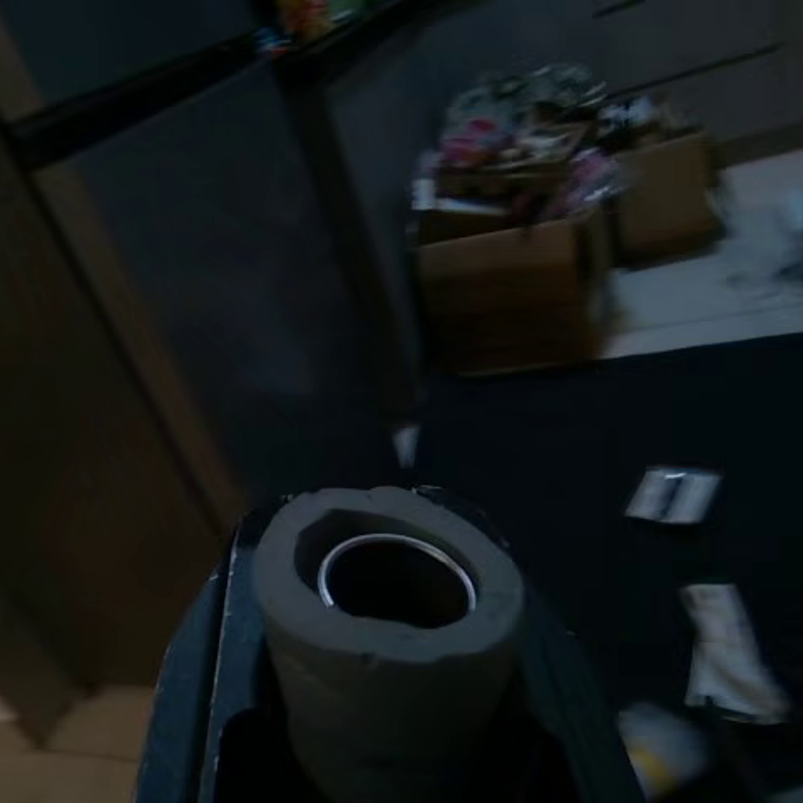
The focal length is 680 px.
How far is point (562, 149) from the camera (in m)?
1.512
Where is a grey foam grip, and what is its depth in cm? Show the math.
Location: (377, 703)
Edges: (268, 644), (514, 644)
Span in pixels = 514 − 268 = 246 px
Real span ≈ 2.3 cm
Depth = focal length × real span ÷ span in pixels = 680 × 2.3 ÷ 246 = 6.4 cm
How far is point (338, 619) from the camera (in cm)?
6.2
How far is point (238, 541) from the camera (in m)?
0.079
